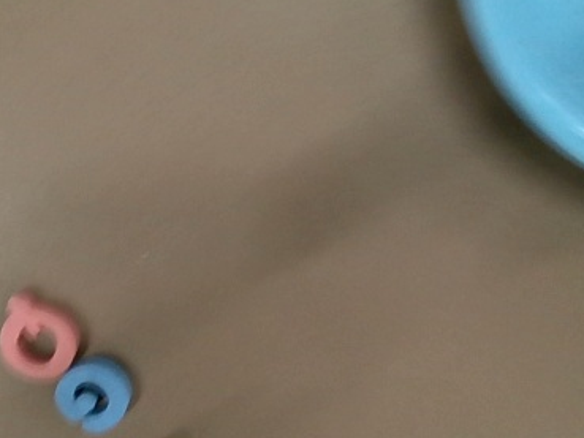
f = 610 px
In this image, is the surface at column 222, row 410 over 14 cm away from the camera? True or false? True
Tell me if the surface at column 67, row 29 is nearer to the camera than 50 cm. True or false? True
Now find how far the surface at column 67, row 29 is from the surface at column 222, row 410. I need it in cm. Tell me briefly. Just about 16.9 cm.
Depth reading at the surface at column 220, row 117, in cm? Tell me briefly. Estimated at 23.4 cm.
So how far is the surface at column 217, row 396 from the surface at column 43, row 154, in cm? Tell me briefly. Around 12.6 cm.
What's the z-distance of the surface at column 43, row 154 from the camera, in cm? Tell me briefly. 23.4 cm or so.
How much distance separates the camera from the surface at column 217, row 396, in cm? Tell me briefly. It's about 26.3 cm away.
